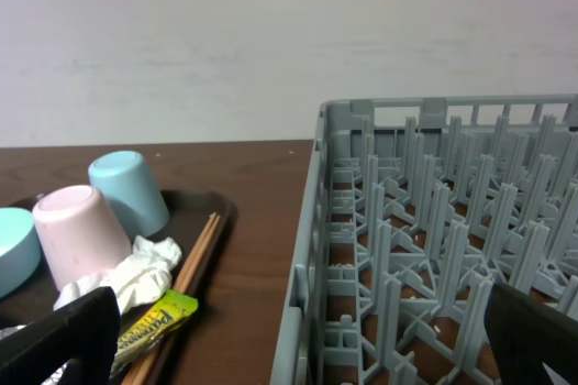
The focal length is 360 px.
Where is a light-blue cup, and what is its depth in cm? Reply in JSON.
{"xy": [121, 175], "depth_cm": 36.5}
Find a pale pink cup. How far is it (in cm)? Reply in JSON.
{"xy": [86, 246], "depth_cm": 31.5}
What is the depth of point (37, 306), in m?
0.322
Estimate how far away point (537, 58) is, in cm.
52.8
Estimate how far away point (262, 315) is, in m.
0.301
